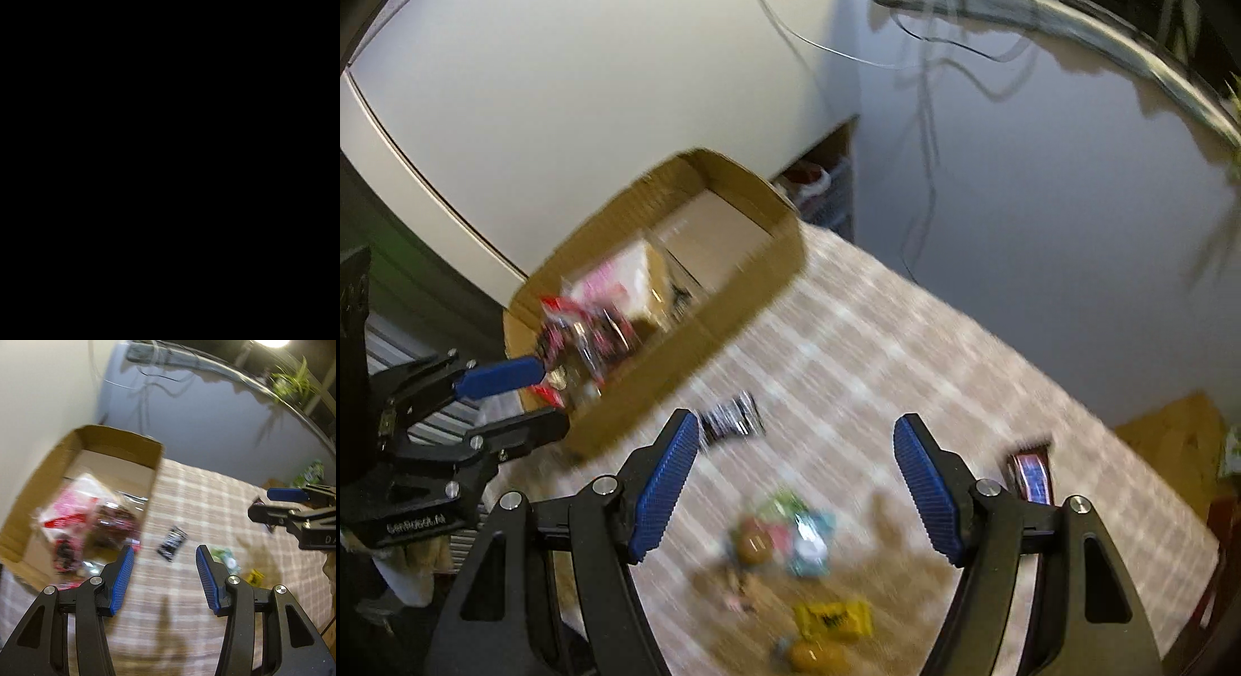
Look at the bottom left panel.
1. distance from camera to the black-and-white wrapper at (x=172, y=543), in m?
about 0.234 m
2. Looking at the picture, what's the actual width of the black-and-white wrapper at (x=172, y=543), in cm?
about 2.6 cm
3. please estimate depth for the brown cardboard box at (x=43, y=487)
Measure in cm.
about 19.7 cm
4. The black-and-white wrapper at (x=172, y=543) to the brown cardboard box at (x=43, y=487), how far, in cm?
about 21.4 cm
